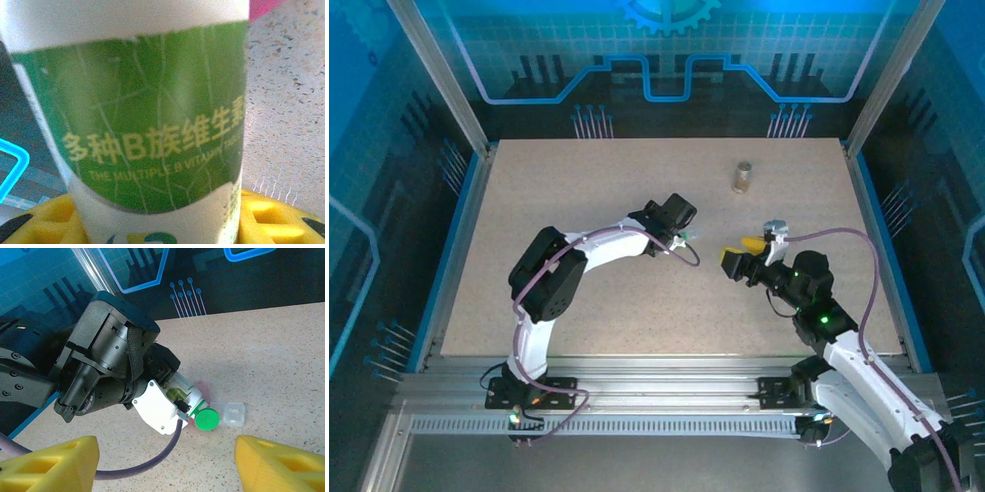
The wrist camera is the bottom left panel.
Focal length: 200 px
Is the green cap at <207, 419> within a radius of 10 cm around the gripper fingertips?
No.
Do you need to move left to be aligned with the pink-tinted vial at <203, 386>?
No.
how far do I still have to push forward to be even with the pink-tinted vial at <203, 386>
That'd be 11.9 in.
